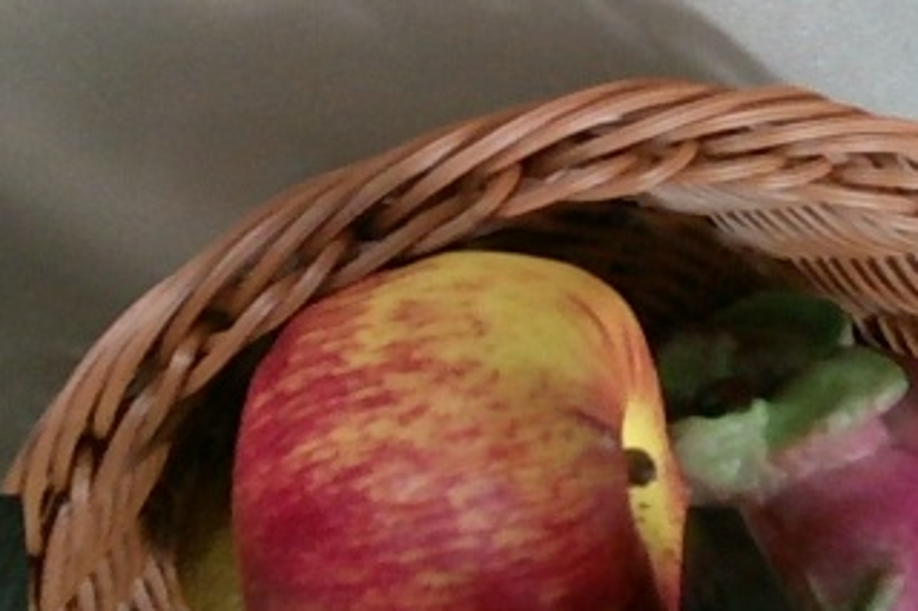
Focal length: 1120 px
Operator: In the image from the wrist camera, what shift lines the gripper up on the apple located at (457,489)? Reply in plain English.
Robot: Correction is 1.5cm right and 2.0cm up.
